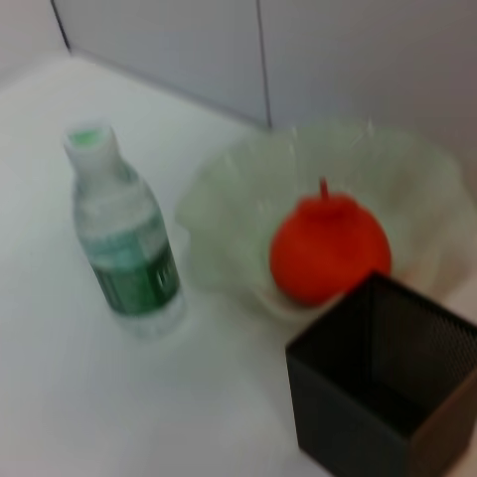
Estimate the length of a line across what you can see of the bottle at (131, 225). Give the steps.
Actual span ≈ 5.7 cm
Edges: (83, 247), (160, 212)
Span in pixels = sqrt((160 - 83)^2 + (247 - 212)^2) = 85 px
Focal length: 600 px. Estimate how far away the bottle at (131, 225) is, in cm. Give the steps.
Depth = focal length * actual span / span in pixels = 600 * 5.7 / 85 = 40.2 cm
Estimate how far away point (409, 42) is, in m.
0.44
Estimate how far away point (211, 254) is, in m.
0.46
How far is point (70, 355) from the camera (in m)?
0.47
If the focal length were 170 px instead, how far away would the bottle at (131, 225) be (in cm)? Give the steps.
Depth = focal length * actual span / span in pixels = 170 * 5.7 / 85 = 11.4 cm
